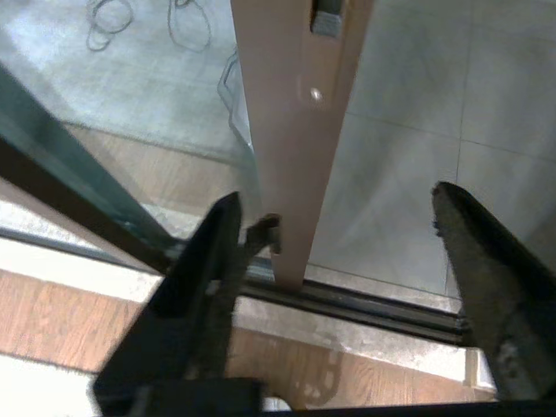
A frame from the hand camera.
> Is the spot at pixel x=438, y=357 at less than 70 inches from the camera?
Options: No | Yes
Yes
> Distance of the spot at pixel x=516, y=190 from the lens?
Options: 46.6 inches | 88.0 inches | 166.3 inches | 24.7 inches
46.6 inches
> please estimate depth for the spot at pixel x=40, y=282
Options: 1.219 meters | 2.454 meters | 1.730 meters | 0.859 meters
1.219 meters
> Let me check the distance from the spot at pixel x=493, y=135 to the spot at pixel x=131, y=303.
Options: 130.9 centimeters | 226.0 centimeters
130.9 centimeters
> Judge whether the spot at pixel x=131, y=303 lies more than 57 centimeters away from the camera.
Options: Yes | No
Yes
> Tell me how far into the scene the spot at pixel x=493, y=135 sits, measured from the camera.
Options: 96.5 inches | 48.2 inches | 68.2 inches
48.2 inches
